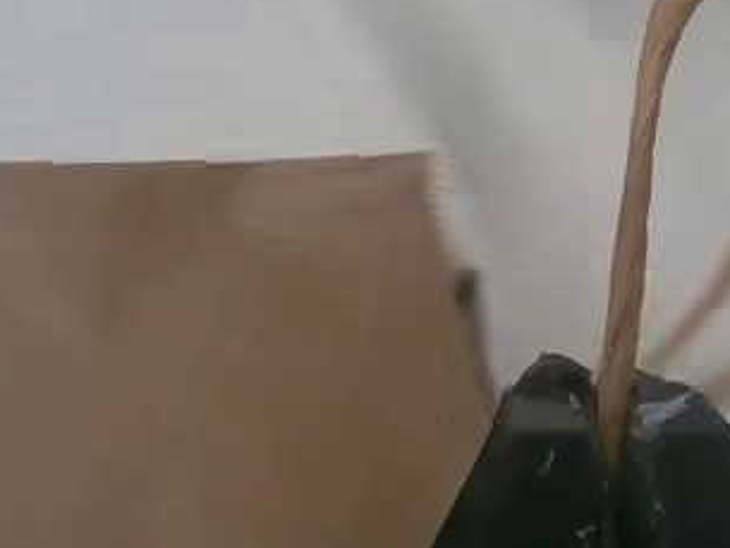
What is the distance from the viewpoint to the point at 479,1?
0.229 m

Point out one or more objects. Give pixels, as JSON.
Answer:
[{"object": "cord", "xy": [647, 96]}]

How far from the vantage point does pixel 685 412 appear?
75mm

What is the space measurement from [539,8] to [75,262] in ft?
0.400

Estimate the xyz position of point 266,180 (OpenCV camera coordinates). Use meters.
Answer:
(-0.016, -0.016, 0.165)

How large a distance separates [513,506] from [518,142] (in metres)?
0.138

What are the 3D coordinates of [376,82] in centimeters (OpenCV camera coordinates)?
(0.3, -4.6, 23.3)

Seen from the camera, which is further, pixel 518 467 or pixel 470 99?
pixel 470 99

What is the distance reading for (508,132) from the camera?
0.656 feet

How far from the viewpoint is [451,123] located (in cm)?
21.2

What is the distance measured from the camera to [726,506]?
6.5cm

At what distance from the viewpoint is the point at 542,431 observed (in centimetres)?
7.4

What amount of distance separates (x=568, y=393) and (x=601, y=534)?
18 millimetres

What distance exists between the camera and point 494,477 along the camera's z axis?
0.231 ft

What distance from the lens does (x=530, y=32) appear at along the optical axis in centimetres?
21.4
